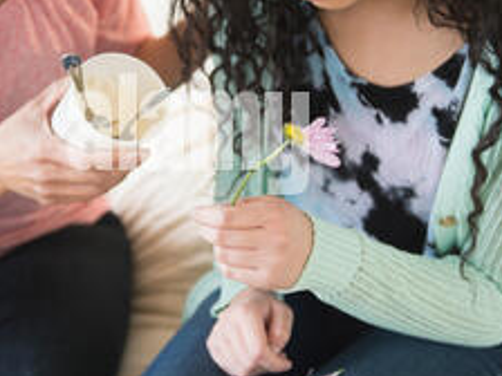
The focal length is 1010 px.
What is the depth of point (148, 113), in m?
0.829
